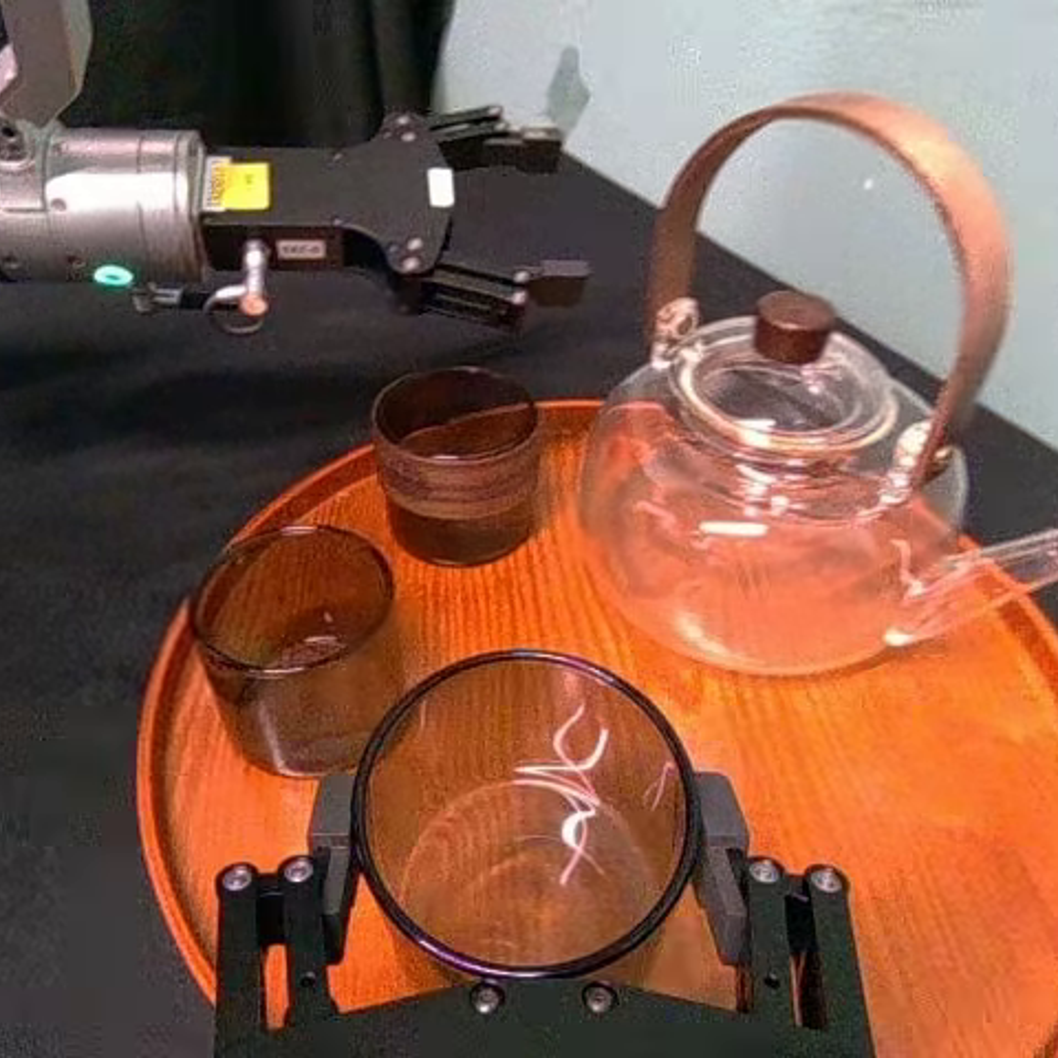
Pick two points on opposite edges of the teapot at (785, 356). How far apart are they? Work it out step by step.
Actual size ≈ 18.6 cm
Opposite edges: (727, 127), (864, 659)
Size in pixels = √((864 - 727)² + (659 - 127)²) = 549 px
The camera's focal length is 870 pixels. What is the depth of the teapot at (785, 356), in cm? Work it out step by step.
Depth = focal length × actual size / size in pixels = 870 × 18.6 / 549 = 29.5 cm
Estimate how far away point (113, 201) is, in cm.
32.0
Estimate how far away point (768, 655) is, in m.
0.308
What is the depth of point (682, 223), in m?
0.315
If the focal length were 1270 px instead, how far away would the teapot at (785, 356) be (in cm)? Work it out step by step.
Depth = focal length × actual size / size in pixels = 1270 × 18.6 / 549 = 43.0 cm
